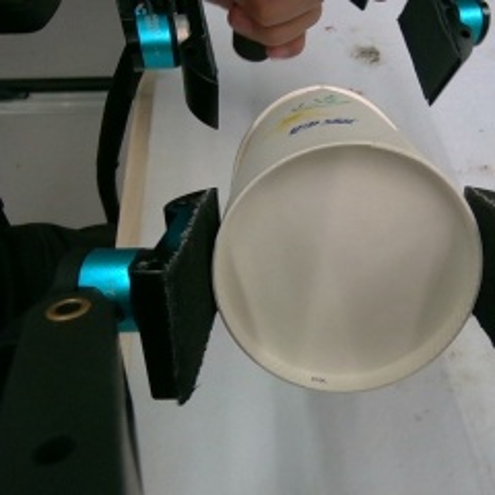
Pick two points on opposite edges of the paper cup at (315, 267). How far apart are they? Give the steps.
Physical size ≈ 5.1 cm
Edge pixels: (239, 344), (424, 159)
Size in pixels = √((424 − 239)² + (344 − 159)²) = 262 px
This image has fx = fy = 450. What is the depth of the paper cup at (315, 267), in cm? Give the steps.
Depth = focal length × physical size ÷ size in pixels = 450 × 5.1 ÷ 262 = 8.8 cm
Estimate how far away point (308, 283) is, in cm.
8.8
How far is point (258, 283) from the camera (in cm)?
8.9
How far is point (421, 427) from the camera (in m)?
0.184
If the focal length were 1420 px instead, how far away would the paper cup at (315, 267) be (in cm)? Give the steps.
Depth = focal length × physical size ÷ size in pixels = 1420 × 5.1 ÷ 262 = 27.6 cm
